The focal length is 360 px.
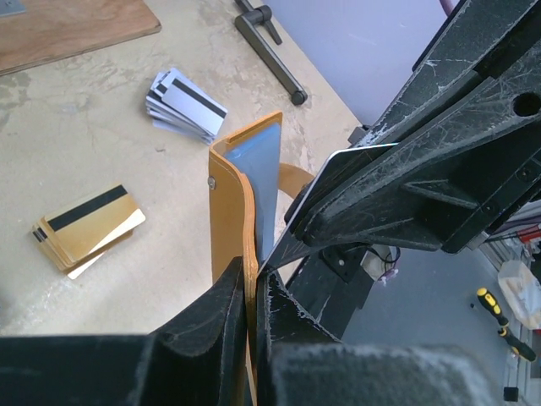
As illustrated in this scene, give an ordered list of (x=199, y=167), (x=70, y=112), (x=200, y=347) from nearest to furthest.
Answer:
(x=200, y=347) → (x=70, y=112) → (x=199, y=167)

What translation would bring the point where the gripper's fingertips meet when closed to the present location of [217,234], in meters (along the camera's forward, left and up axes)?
(0.021, 0.018, 0.011)

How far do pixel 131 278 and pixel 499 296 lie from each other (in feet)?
2.68

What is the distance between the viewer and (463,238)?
0.15 metres

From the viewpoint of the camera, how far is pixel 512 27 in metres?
0.12

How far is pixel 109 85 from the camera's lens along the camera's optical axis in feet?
1.58

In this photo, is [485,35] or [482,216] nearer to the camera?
[485,35]

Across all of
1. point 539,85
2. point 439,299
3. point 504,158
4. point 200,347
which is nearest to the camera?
point 200,347

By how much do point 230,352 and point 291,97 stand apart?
2.139 feet

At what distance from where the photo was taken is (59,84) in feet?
1.45

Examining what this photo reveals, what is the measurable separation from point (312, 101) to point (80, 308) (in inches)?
21.34

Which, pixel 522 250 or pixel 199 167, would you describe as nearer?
pixel 199 167

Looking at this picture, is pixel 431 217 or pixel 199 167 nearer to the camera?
pixel 431 217

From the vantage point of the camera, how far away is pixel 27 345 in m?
0.03

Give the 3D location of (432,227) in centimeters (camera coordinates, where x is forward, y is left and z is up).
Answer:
(14.8, -6.7, -1.0)

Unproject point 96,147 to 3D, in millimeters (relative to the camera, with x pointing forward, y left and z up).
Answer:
(440, 210, 67)

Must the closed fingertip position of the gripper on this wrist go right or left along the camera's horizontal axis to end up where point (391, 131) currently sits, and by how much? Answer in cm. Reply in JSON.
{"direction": "right", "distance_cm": 4.4}

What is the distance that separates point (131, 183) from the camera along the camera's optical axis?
0.45m

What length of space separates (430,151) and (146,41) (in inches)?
21.37

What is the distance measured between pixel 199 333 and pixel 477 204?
0.382ft

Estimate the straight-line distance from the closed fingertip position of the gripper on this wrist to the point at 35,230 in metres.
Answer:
0.30

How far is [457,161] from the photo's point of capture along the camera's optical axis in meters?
0.13

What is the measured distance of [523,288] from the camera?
2.685 feet

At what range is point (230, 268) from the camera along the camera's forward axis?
12.4 centimetres

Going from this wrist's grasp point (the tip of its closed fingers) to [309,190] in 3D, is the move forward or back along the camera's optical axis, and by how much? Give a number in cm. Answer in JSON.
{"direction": "back", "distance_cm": 4.3}

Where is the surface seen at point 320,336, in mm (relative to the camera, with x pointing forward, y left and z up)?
(70, -10, -26)

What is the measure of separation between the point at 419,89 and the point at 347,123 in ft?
2.18
